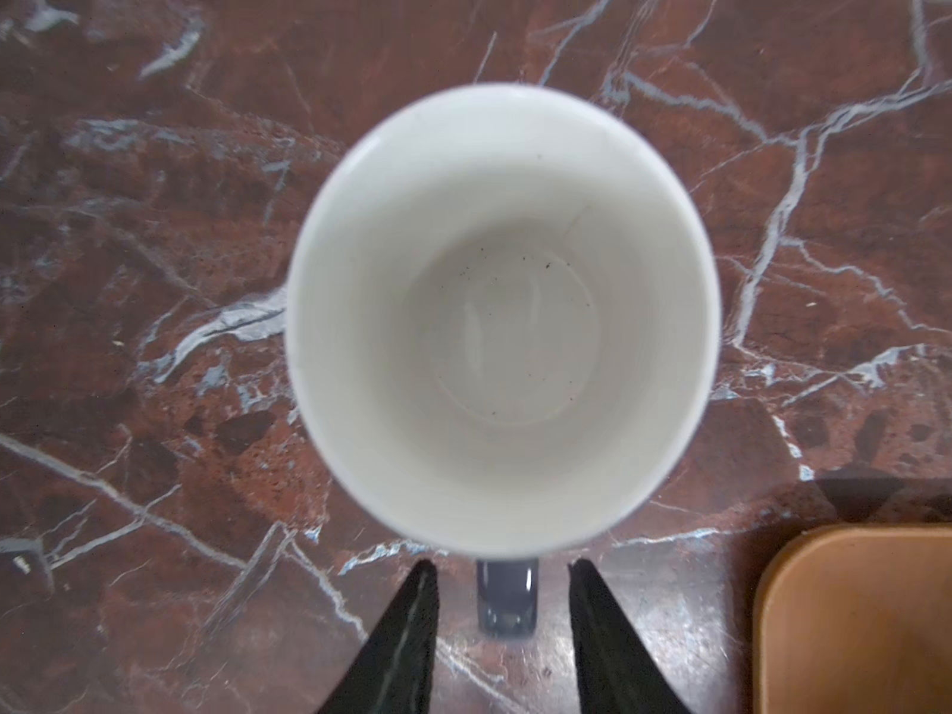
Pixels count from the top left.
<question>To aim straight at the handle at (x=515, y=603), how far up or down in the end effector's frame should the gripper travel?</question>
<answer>6 mm down</answer>
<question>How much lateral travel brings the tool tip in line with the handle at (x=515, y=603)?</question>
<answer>4 mm to the right</answer>
